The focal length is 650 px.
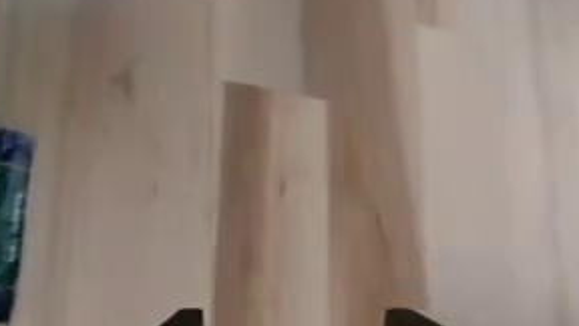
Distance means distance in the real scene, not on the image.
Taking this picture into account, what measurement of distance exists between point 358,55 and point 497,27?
0.267 feet

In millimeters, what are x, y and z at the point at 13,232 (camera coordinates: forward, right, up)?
(201, -88, -22)

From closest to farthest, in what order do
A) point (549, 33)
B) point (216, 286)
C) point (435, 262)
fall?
point (216, 286), point (435, 262), point (549, 33)

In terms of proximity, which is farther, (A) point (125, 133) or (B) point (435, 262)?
(B) point (435, 262)

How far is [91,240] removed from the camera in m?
0.21

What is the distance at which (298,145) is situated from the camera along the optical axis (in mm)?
258

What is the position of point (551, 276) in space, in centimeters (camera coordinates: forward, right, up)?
(28.5, 11.2, -4.9)

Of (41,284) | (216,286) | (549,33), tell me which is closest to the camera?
(41,284)

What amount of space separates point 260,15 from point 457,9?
10.1 cm

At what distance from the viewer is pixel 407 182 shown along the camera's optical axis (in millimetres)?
272

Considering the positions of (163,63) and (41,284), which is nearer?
(41,284)

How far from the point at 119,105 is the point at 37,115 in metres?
0.03

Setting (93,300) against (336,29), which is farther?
(336,29)

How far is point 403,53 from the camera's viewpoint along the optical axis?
0.30 m

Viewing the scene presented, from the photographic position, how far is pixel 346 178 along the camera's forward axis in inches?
10.31

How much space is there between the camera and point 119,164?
227mm

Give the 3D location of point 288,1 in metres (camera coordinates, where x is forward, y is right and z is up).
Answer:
(0.282, -0.001, 0.067)

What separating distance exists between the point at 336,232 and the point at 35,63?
4.97 inches

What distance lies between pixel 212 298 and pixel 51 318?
0.177 feet

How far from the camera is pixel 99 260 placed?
21.2 cm

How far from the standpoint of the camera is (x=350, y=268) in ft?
0.81

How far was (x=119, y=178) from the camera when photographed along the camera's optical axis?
8.88 inches

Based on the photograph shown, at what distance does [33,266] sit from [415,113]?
0.17 metres
